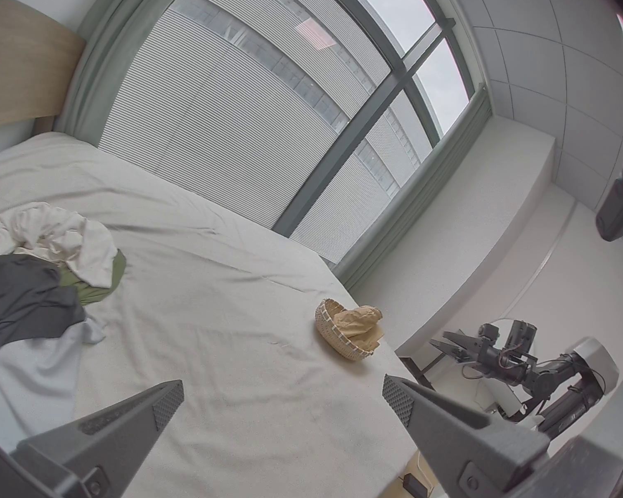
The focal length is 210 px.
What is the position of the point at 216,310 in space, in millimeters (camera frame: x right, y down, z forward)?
(-233, 150, 480)

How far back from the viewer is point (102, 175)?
0.56 meters

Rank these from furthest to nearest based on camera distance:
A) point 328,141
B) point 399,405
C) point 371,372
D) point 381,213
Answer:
point 381,213, point 328,141, point 371,372, point 399,405

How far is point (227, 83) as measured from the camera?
0.99m

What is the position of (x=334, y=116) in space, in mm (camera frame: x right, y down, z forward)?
(182, -942, 1414)

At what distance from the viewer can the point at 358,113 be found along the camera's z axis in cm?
148.1

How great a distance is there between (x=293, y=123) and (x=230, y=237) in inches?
35.90

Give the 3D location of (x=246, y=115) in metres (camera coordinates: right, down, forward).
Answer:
(-0.360, -0.812, 1.146)

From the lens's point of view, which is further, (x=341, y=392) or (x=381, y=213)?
(x=381, y=213)

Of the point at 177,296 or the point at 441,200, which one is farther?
the point at 441,200

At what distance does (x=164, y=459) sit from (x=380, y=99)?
2003mm

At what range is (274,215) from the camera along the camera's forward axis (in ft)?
5.29

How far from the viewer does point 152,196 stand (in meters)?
0.71

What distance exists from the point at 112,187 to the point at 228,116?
804mm

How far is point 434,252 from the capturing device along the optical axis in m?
1.92

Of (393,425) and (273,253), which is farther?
(273,253)

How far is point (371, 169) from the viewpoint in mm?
1701

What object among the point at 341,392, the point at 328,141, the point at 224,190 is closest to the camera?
the point at 341,392

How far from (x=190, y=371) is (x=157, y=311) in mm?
145

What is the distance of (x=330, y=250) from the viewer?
194.7cm

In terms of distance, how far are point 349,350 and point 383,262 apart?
1.65 meters

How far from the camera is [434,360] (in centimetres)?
198.9

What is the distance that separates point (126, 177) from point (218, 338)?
81.2 cm
